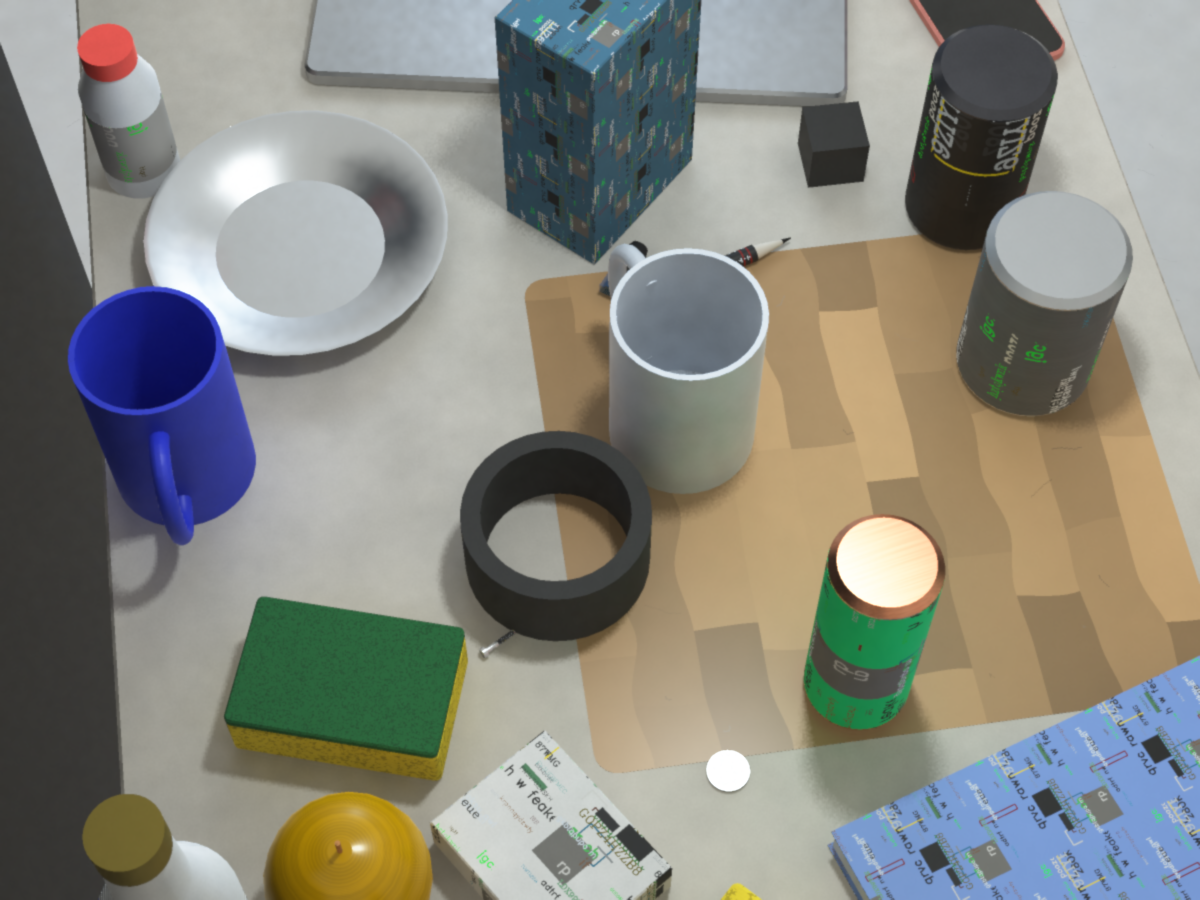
lens-to-spot at column 1067, row 401 distance (cm): 111.0
lens-to-mug @ column 180, row 436 distance (cm): 101.2
lens-to-spot at column 480, row 471 distance (cm): 104.6
